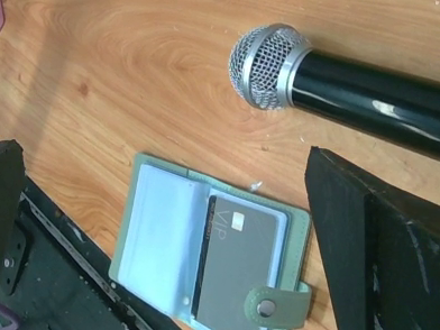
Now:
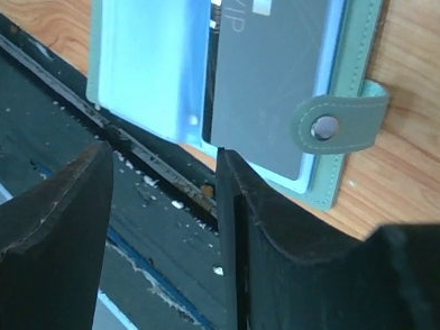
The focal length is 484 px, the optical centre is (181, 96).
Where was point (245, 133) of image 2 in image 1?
[219, 312]
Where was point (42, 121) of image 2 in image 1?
[65, 292]
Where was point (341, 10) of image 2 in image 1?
[284, 234]
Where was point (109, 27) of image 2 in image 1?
[135, 224]
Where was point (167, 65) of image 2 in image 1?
[172, 257]
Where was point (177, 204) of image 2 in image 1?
out of view
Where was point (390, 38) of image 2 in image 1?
[314, 255]
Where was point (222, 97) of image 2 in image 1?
[208, 284]
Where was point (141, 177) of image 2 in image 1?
out of view
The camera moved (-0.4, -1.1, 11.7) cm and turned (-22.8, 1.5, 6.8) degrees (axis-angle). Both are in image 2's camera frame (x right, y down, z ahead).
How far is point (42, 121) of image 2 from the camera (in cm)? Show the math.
Match in image 1: (65, 292)
Lens distortion: small
Corrected for the turn = (65, 292) rotated by (22.8, -1.5, -6.8) degrees = (72, 102)
Parallax in x = 72 - 42 = 30 px
Pixels from centre = 72 - 181 = -109 px
Depth = (focal length * move right - pixels from centre * move ahead) / parallax = (484 * (-0.4) - (-109) * 11.7) / 30 = (-193.6 - (-1275.3)) / 30 = 1081.7 / 30 = 36.1 cm
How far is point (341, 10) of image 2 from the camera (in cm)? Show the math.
Match in image 1: (284, 234)
Lens distortion: small
Corrected for the turn = (284, 234) rotated by (22.8, -1.5, -6.8) degrees = (272, 26)
Parallax in x = 272 - 341 = -69 px
Pixels from centre = 272 - 181 = 91 px
Depth = (focal length * move right - pixels from centre * move ahead) / parallax = (484 * (-0.4) - 91 * 11.7) / (-69) = (-193.6 - 1064.7) / (-69) = -1258.3 / (-69) = 18.2 cm
